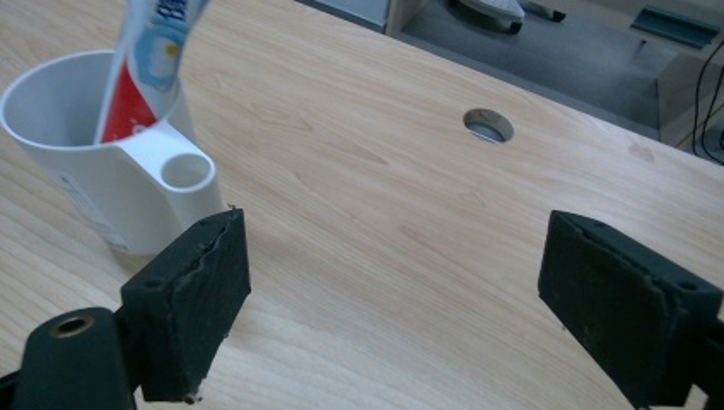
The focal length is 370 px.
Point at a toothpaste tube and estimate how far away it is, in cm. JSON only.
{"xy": [159, 21], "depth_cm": 13.9}
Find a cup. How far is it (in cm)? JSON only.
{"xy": [164, 166], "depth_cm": 15.4}
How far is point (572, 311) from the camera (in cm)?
8.4
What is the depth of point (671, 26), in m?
1.09
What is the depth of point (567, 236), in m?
0.09
